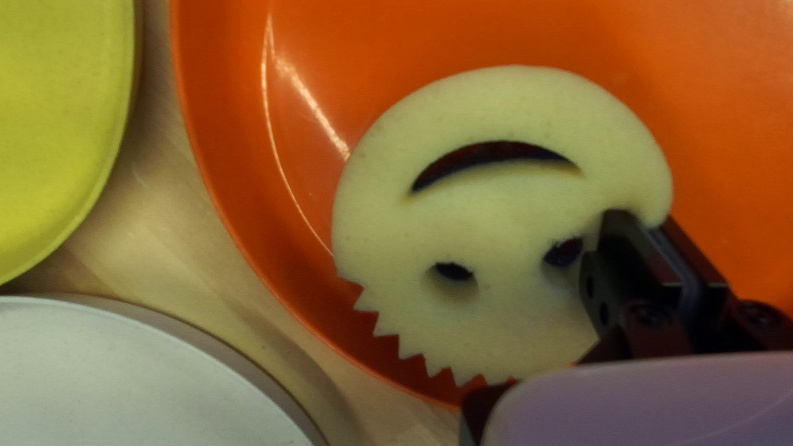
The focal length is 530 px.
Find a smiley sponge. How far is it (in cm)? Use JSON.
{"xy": [509, 151], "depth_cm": 15.4}
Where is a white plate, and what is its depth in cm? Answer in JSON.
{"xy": [110, 413], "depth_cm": 24.9}
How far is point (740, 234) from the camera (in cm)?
19.0
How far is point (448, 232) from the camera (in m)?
0.16
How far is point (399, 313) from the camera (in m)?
0.18
